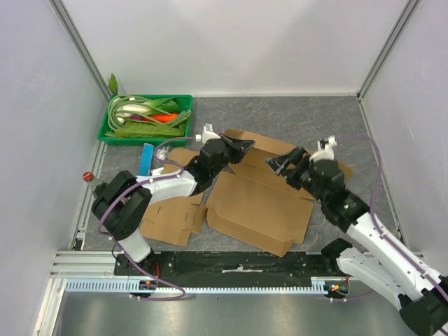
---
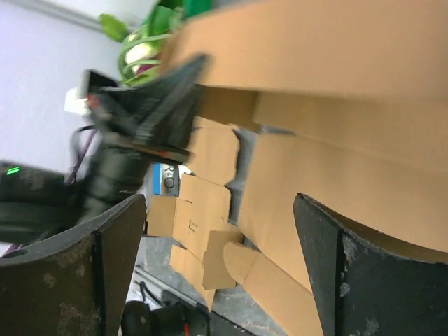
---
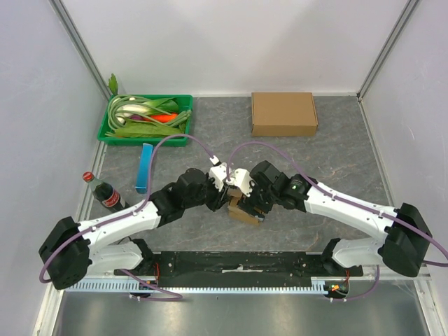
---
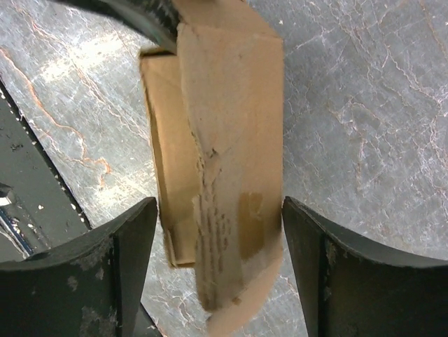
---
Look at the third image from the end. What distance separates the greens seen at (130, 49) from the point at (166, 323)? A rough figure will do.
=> Around 645 mm.
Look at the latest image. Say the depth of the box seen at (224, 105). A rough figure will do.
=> Around 103 mm.
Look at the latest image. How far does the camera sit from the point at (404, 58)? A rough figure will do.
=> Around 223 mm.
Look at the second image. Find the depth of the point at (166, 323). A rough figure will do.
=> Around 525 mm.
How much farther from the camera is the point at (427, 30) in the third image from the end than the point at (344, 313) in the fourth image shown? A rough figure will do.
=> 38 mm.
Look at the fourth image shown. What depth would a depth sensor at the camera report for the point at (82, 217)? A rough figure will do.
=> Around 246 mm.
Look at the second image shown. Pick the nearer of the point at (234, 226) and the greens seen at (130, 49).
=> The point at (234, 226).
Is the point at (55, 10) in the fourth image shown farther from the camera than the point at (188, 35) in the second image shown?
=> Nope.
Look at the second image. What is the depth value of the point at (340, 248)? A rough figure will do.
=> Around 94 mm.
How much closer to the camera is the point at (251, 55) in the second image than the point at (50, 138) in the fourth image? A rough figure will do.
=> 38 mm.
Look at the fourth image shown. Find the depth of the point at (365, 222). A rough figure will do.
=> Around 263 mm.
